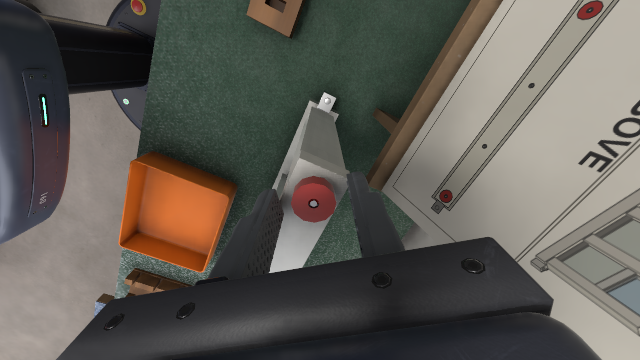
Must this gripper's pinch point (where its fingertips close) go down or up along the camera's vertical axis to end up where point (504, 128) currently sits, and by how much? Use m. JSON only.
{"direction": "up", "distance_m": 0.039}

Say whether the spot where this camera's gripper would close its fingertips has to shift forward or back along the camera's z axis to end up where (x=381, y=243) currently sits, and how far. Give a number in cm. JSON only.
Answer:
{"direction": "back", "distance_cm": 6.9}

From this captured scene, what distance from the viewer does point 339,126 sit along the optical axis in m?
0.407

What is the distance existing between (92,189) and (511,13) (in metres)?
1.846

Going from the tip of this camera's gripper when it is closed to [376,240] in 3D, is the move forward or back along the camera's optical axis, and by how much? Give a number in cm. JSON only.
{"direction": "back", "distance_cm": 6.7}

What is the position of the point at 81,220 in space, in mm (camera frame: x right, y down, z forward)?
(-1411, 240, 1451)

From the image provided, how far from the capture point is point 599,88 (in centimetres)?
11.2

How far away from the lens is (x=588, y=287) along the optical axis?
0.107m

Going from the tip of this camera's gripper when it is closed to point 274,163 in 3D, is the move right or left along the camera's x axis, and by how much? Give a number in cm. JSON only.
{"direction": "left", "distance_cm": 7.7}

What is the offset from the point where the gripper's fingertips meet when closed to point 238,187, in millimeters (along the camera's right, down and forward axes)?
(-148, 5, 300)

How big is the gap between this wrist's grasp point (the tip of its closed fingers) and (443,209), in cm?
8.6

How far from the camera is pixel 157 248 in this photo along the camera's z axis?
1.576 ft

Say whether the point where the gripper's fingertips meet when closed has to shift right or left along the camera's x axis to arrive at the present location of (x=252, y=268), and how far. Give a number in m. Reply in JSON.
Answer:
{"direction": "left", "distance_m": 0.024}

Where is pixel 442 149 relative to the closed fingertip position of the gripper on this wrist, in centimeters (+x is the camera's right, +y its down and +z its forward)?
(8.7, -3.0, 1.1)

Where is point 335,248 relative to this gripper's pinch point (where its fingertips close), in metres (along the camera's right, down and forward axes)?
(0.036, 0.134, 0.358)

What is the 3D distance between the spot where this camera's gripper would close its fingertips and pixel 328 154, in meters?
0.049

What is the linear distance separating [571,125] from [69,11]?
161.2cm

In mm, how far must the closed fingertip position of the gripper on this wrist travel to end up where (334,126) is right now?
170

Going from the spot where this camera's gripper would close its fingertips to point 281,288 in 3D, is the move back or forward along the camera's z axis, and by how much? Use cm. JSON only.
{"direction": "back", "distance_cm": 9.3}

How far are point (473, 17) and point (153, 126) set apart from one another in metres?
0.453
